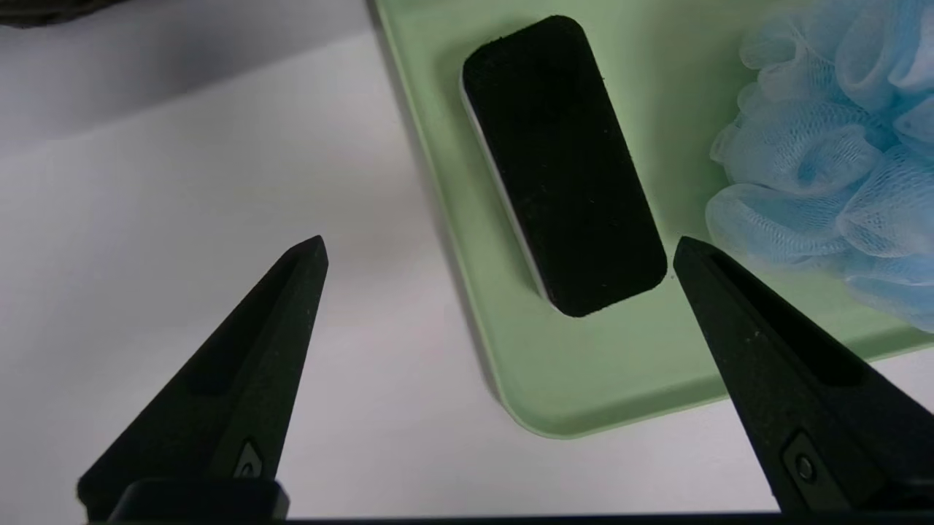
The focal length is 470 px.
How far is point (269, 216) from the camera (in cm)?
24.4
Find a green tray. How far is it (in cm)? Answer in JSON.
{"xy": [584, 380], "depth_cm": 25.0}
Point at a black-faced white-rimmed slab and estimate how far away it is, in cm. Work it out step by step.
Pixel: (562, 160)
Endpoints: (510, 33), (617, 302)
Apparent size = sqrt((617 - 510)^2 + (302 - 33)^2) = 289 px
True size: about 12.3 cm
Distance from the camera = focal length * true size / apparent size = 470 * 12.3 / 289 = 20.0 cm
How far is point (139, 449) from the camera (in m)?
0.065
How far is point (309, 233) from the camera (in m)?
0.245
